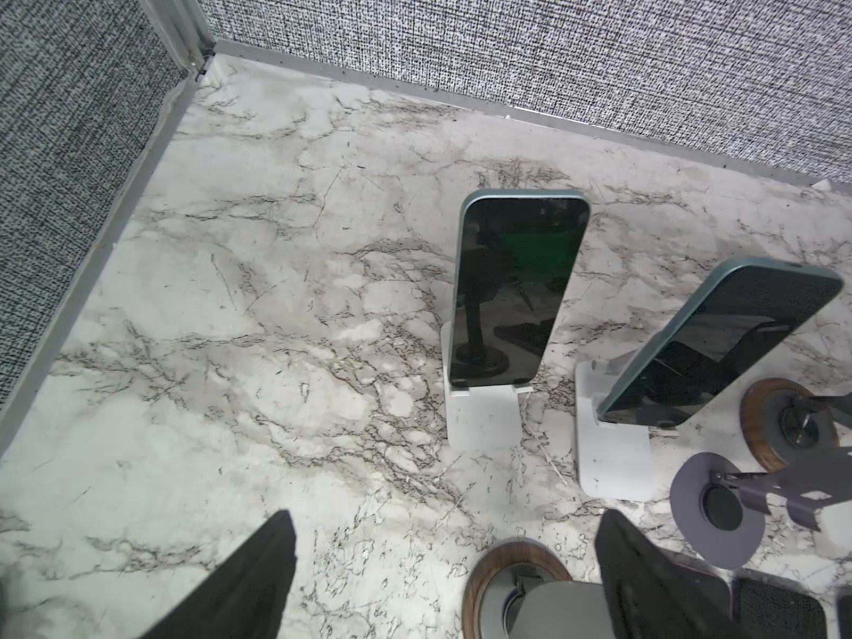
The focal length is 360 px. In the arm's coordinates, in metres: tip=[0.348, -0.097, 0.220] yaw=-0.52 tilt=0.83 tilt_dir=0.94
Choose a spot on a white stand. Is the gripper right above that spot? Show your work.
White stand: pixel (484, 416)
Spot straight below the gripper: (409, 485)
Gap right in the image ≈ 0.063 m
Gap up in the image ≈ 0.052 m
Image right, in the arm's axes = (cos(yaw), sin(yaw)) = (cos(-0.52), sin(-0.52)) = (0.868, -0.497)
Image up, in the arm's axes = (-sin(yaw), cos(yaw)) = (0.497, 0.868)
Move = gap right · image right + gap up · image up = 0.063 · (0.868, -0.497) + 0.052 · (0.497, 0.868) = (0.081, 0.014) m
Target = tip + move = (0.348, -0.097) + (0.081, 0.014) = (0.429, -0.083) m
Distance to move = √(0.081² + 0.014²) = 0.082 m
Lined up (within 0.02 m)? 0.082 ≥ 0.02, so no
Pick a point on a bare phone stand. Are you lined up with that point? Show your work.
Bare phone stand: pixel (718, 498)
Spot straight below the gripper: (409, 485)
Gap right in the image ≈ 0.266 m
Gap up in the image ≈ -0.010 m
Image right, in the arm's axes = (cos(yaw), sin(yaw)) = (cos(-0.52), sin(-0.52)) = (0.868, -0.497)
Image up, in the arm's axes = (-sin(yaw), cos(yaw)) = (0.497, 0.868)
Move = gap right · image right + gap up · image up = 0.266 · (0.868, -0.497) + (-0.010) · (0.497, 0.868) = (0.226, -0.141) m
Target = tip + move = (0.348, -0.097) + (0.226, -0.141) = (0.574, -0.238) m
Distance to move = √(0.226² + (-0.141)²) = 0.266 m
Lined up (within 0.02 m)? 0.266 ≥ 0.02, so no
